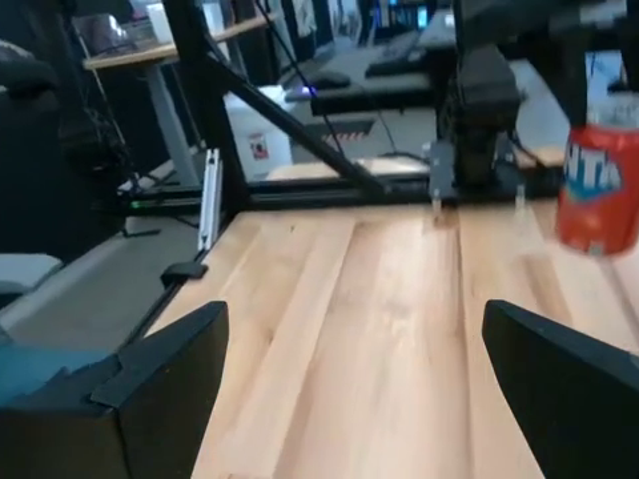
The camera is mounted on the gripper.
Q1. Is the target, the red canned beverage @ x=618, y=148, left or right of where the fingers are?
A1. right

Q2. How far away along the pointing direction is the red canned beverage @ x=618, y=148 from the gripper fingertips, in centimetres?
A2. 20.8

